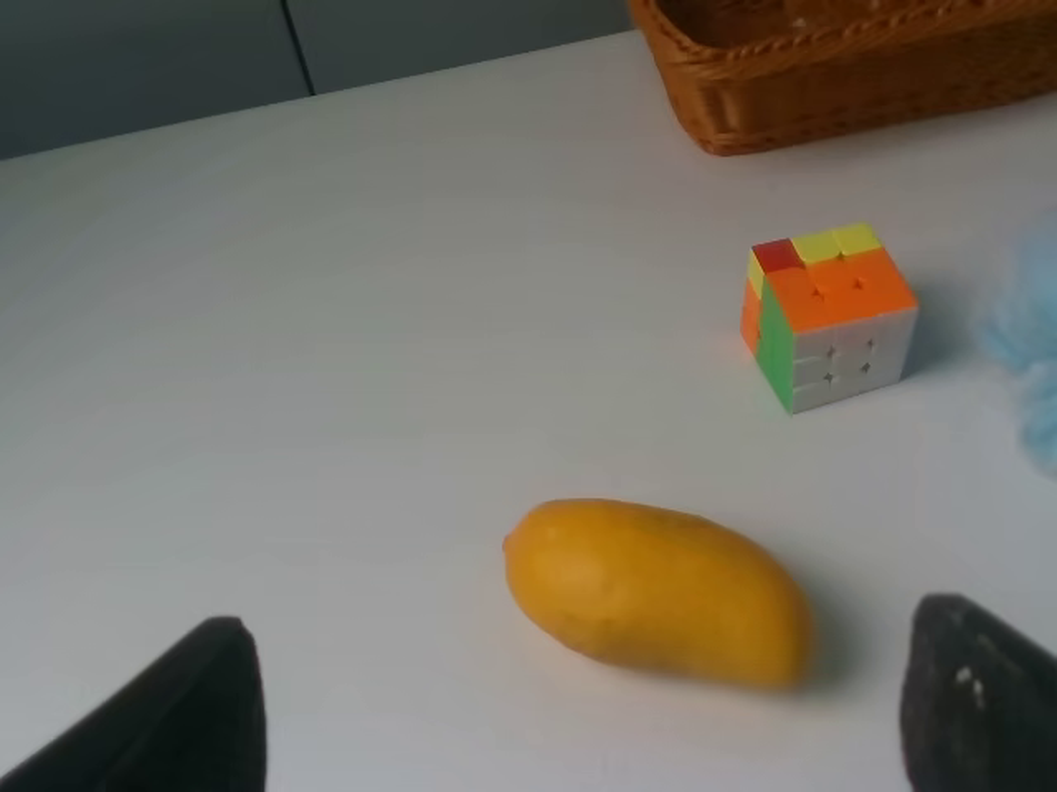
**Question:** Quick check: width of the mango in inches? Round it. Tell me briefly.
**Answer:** That'd be about 2 inches.

